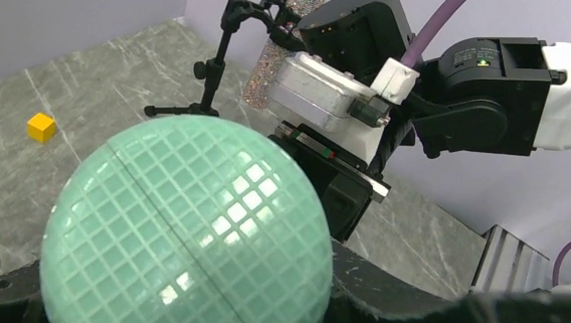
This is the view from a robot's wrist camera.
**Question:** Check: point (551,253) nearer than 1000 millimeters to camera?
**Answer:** yes

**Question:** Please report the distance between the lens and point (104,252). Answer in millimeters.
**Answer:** 66 millimeters

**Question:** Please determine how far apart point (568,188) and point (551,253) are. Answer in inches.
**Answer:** 4.9 inches

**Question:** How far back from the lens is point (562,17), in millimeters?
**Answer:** 587 millimeters

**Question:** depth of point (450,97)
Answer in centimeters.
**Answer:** 30.0 centimeters

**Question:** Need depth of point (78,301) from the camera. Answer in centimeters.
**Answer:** 6.4 centimeters

